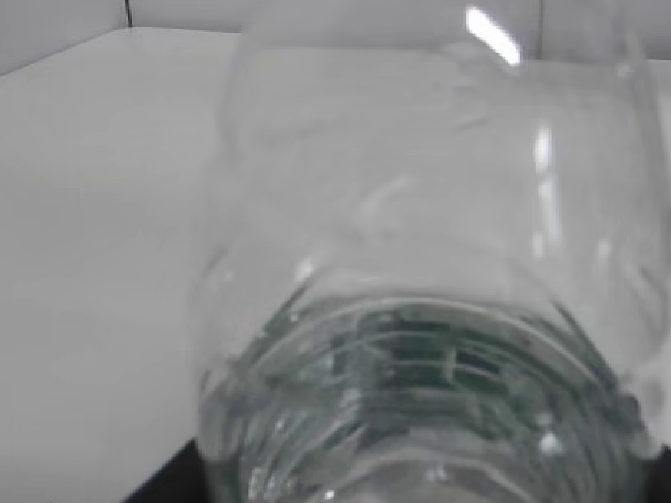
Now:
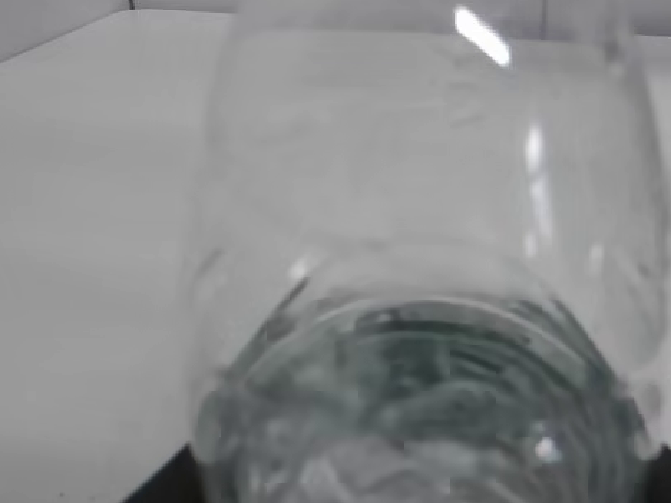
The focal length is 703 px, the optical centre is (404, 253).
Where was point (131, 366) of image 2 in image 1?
[123, 375]
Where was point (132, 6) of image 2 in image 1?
[130, 24]
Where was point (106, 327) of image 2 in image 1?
[99, 336]
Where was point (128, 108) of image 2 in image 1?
[124, 122]
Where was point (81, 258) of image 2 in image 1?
[74, 268]
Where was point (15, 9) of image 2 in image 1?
[13, 25]
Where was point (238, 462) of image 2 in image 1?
on the gripper
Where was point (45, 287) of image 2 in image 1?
[37, 296]
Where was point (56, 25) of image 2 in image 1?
[54, 41]
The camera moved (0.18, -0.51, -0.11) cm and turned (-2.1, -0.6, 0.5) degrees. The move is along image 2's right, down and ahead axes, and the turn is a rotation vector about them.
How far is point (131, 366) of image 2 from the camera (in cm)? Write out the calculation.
Same point in image 1: (123, 375)
Lens distortion: small
Without the rotation = (123, 375) rotated by (2.1, 0.6, -0.5) degrees = (134, 351)
Parallax in y = 351 - 366 = -15 px
Pixels from centre = 351 - 253 = 98 px
Depth = (focal length · move down - pixels from centre · move ahead) / parallax = (703 · (-0.51) - 98 · (-0.11)) / (-15) = (-358.53 - (-10.78)) / (-15) = -347.75 / (-15) = 23.2 cm
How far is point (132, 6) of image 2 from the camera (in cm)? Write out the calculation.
Same point in image 1: (130, 24)
Lens distortion: small
Without the rotation = (130, 24) rotated by (2.1, 0.6, -0.5) degrees = (133, -1)
Parallax in y = -1 - 6 = -7 px, too small to triangulate
Depth by eye ≈ 63.7 cm
